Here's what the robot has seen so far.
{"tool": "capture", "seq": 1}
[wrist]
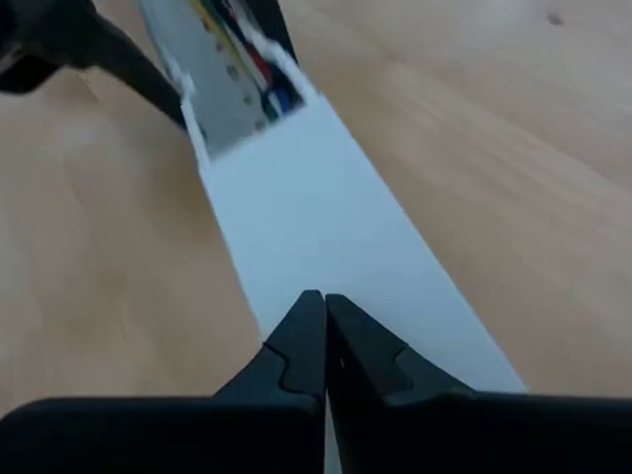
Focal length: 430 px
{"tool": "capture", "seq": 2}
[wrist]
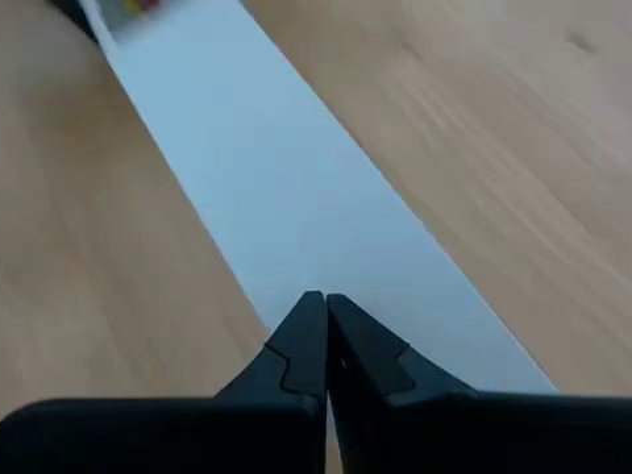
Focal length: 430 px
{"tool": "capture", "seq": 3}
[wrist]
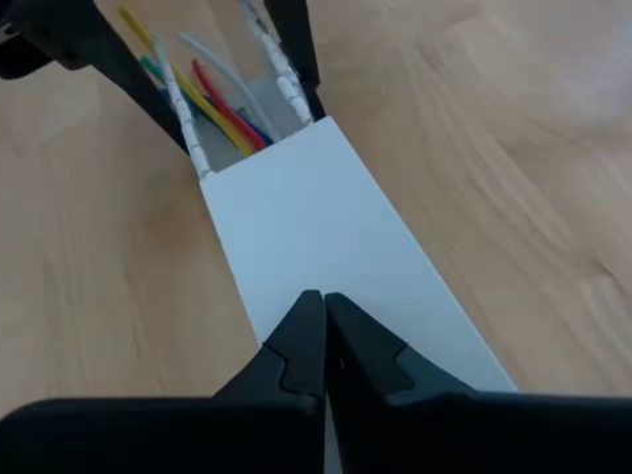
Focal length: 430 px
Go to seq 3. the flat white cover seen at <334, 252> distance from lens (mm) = 130
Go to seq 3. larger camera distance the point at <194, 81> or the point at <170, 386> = point at <194, 81>
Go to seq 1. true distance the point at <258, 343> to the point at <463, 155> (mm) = 126
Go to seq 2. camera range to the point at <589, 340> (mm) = 172
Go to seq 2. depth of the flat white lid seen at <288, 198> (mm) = 139
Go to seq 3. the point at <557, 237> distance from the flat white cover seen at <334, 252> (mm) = 100
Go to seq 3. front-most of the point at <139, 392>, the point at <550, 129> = point at <139, 392>
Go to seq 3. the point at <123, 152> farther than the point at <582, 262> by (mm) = 65
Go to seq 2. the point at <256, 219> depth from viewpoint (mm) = 138
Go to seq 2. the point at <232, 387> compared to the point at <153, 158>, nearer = point at <232, 387>
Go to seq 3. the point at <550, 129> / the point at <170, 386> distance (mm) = 198
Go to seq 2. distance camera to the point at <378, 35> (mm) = 229
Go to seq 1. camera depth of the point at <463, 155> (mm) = 203
